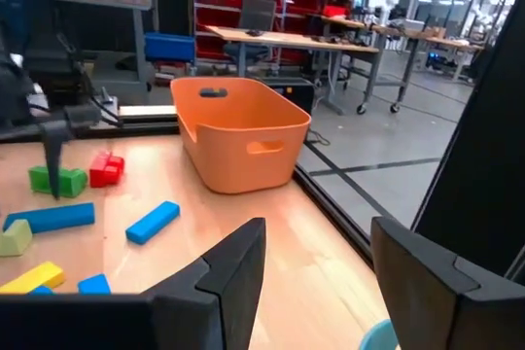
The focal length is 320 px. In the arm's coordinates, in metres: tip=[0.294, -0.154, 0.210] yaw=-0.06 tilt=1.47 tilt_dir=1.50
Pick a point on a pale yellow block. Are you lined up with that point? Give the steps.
Pale yellow block: at (47, 275)
Spot straight below the gripper: below the image
Gap right in the image ≈ -0.234 m
Gap up in the image ≈ 0.144 m
Image right, in the arm's axes = (cos(yaw), sin(yaw)) = (cos(-0.06), sin(-0.06)) = (0.998, -0.060)
Image up, in the arm's axes = (-sin(yaw), cos(yaw)) = (0.060, 0.998)
Move = gap right × image right + gap up × image up = -0.234 × (0.998, -0.060) + 0.144 × (0.060, 0.998) = (-0.225, 0.158) m
Target = tip + move = (0.294, -0.154) + (-0.225, 0.158) = (0.069, 0.004) m
Length of the move = √((-0.225)² + 0.158²) = 0.275 m
Lined up (within 0.02 m)? 0.275 ≥ 0.02, so no
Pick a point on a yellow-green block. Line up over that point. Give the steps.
Yellow-green block: at (8, 243)
Spot straight below the gripper: below the image
Gap right in the image ≈ -0.295 m
Gap up in the image ≈ 0.177 m
Image right, in the arm's axes = (cos(yaw), sin(yaw)) = (cos(-0.06), sin(-0.06)) = (0.998, -0.060)
Image up, in the arm's axes = (-sin(yaw), cos(yaw)) = (0.060, 0.998)
Move = gap right × image right + gap up × image up = -0.295 × (0.998, -0.060) + 0.177 × (0.060, 0.998) = (-0.284, 0.194) m
Target = tip + move = (0.294, -0.154) + (-0.284, 0.194) = (0.010, 0.040) m
Length of the move = √((-0.284)² + 0.194²) = 0.344 m
Lined up before moving (within 0.02 m)? 0.344 ≥ 0.02, so no
